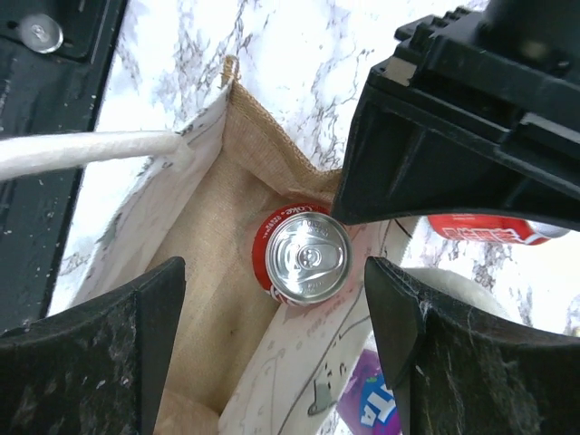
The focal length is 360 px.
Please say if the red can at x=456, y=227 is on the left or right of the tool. Right
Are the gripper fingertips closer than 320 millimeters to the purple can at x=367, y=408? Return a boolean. True
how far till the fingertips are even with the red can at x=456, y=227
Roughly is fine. 111 millimeters
